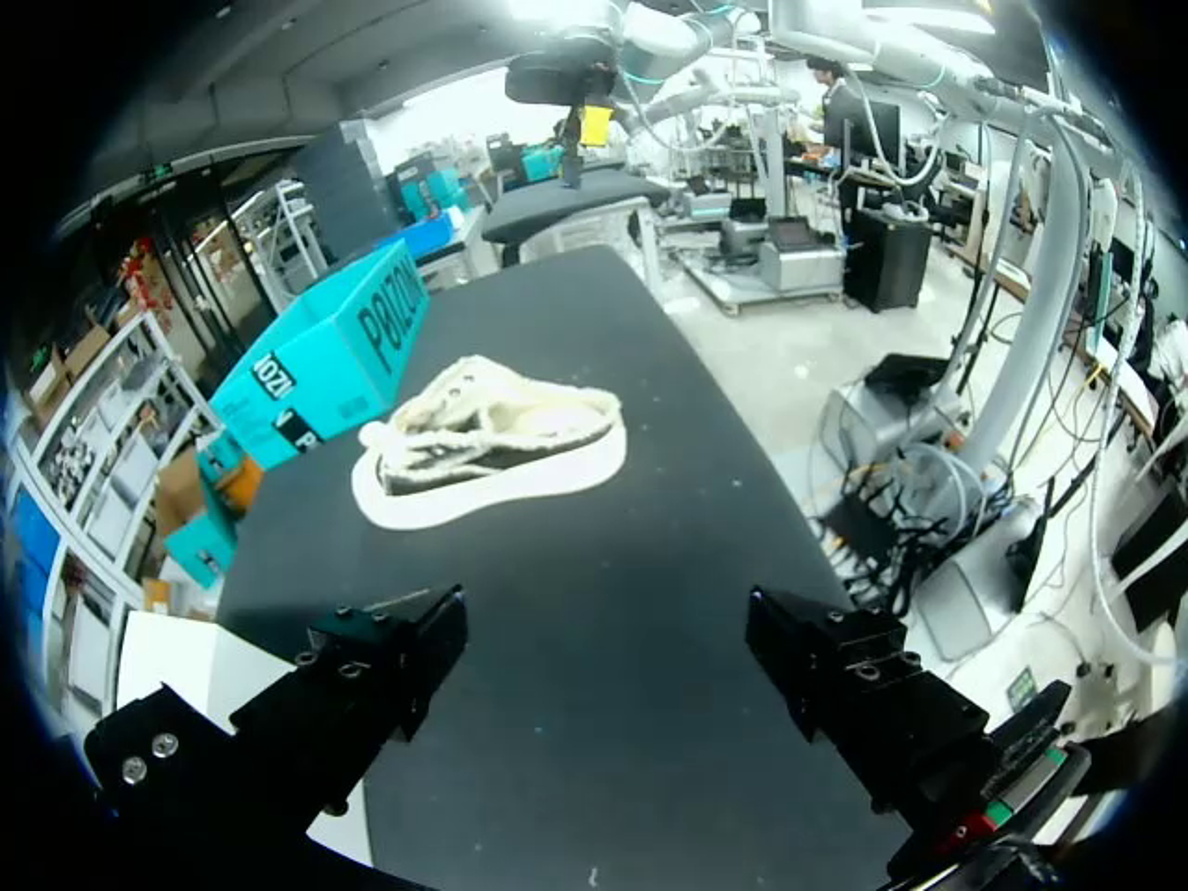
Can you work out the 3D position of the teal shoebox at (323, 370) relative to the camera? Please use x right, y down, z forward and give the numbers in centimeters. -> (-35.5, -10.9, 39.4)
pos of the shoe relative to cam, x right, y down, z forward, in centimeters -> (-8.0, -1.3, 26.2)
